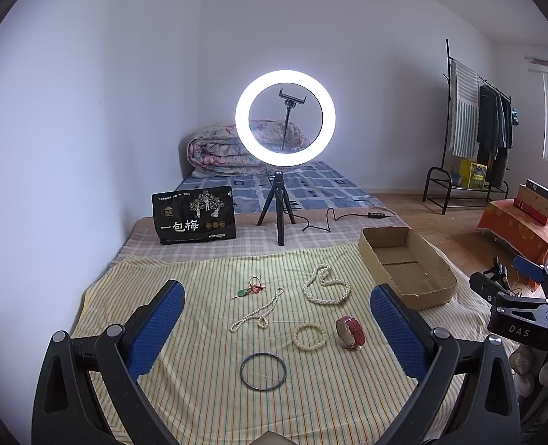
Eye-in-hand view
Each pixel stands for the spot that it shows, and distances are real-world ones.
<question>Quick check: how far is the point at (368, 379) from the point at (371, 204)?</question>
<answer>81.1cm</answer>
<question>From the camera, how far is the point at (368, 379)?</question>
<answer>26.2cm</answer>
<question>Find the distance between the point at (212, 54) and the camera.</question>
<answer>137.4cm</answer>
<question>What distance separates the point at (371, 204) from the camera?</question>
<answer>94.7cm</answer>
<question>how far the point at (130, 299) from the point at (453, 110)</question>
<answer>241.5cm</answer>
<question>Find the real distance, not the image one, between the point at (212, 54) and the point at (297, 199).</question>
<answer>141.3cm</answer>
